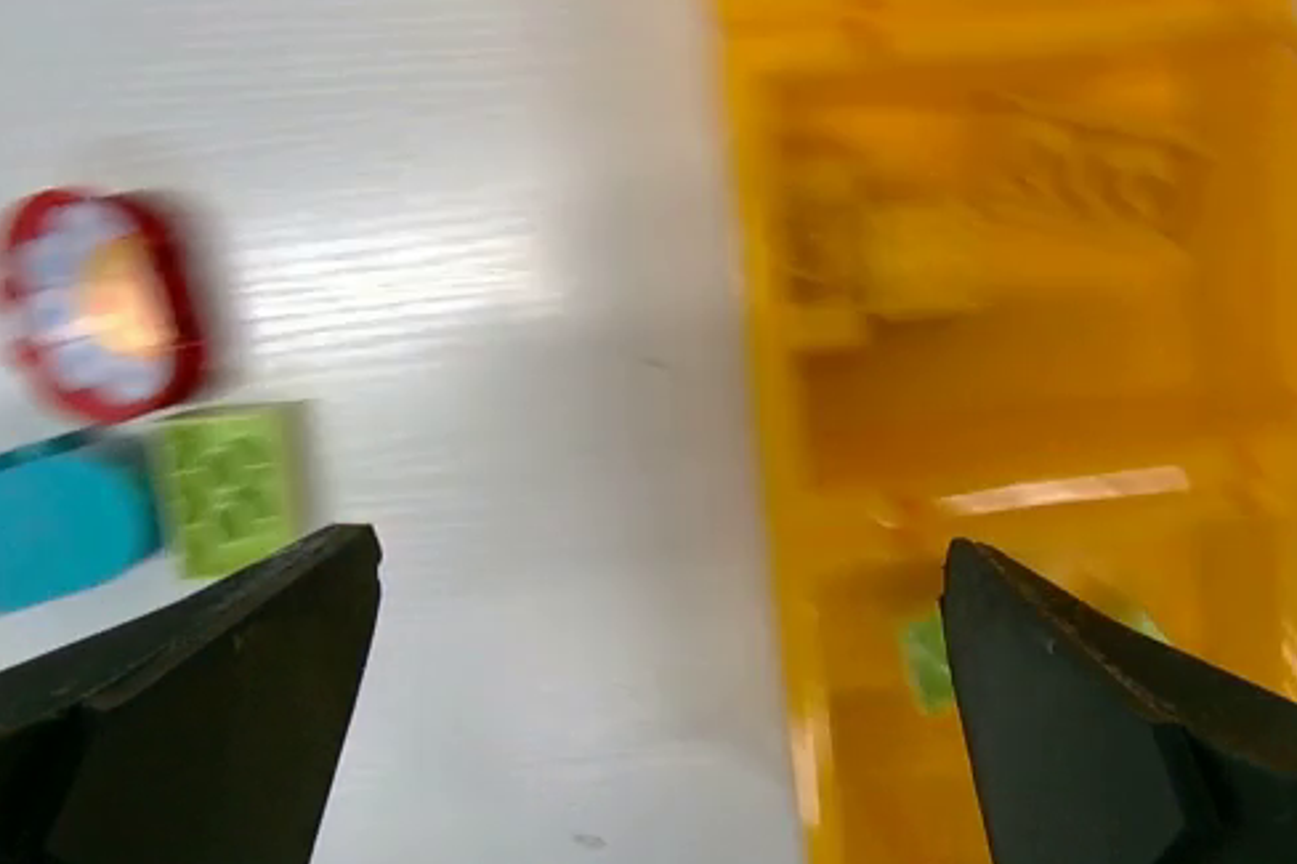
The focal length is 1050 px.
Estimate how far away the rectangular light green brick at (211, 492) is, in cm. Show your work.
True span ≈ 3.7 cm
Endpoints: (160, 496), (298, 486)
Apparent span = √((298 − 160)² + (496 − 486)²) = 138 px
Depth = focal length × true span / apparent span = 1050 × 3.7 / 138 = 28.2 cm
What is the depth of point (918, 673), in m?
0.325
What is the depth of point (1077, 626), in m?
0.106
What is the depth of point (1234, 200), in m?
0.307
